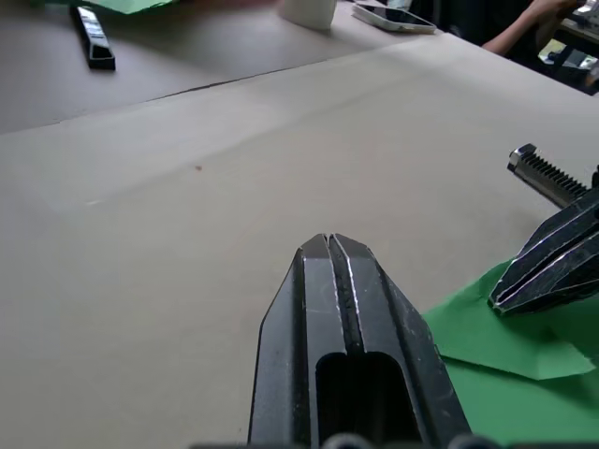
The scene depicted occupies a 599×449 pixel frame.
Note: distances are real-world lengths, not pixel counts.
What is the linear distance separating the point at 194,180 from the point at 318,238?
3.95 inches

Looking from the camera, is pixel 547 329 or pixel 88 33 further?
pixel 88 33

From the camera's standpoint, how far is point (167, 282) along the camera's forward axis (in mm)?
127

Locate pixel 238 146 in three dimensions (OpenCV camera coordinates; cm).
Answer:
(-3.3, -4.2, 19.9)

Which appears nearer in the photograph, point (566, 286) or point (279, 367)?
point (279, 367)

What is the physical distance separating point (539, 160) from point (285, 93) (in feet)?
0.539

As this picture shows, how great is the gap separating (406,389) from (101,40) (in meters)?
0.262

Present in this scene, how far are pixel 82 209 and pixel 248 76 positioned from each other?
16.9cm

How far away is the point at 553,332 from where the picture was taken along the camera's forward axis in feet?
0.450

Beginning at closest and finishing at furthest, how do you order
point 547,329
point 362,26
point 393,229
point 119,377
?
point 119,377, point 547,329, point 393,229, point 362,26

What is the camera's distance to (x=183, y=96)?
22.4 centimetres

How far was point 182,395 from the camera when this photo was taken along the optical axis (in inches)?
3.99

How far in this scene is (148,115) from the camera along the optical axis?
0.658 ft

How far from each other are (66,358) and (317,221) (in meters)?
0.107

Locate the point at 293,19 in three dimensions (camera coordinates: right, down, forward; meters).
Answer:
(-0.007, -0.225, 0.402)

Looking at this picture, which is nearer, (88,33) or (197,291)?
(197,291)

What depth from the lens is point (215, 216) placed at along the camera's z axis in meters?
0.156

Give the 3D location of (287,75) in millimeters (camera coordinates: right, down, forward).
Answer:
(-9, -117, 290)

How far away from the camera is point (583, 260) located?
126 mm

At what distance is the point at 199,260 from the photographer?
13.7 cm

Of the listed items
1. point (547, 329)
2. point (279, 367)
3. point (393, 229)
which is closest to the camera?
point (279, 367)

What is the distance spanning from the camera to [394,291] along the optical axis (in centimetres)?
7.0

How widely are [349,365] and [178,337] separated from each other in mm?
70
